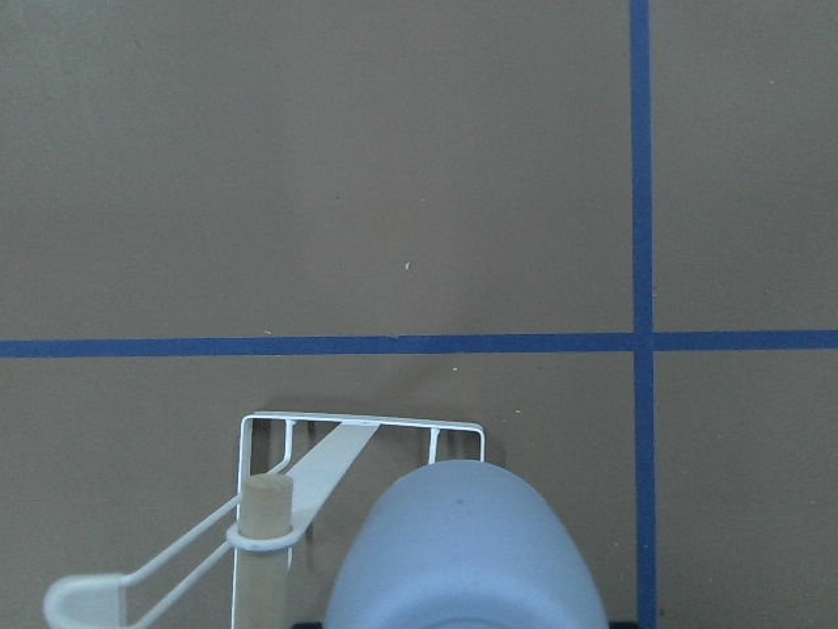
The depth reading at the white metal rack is 18 cm.
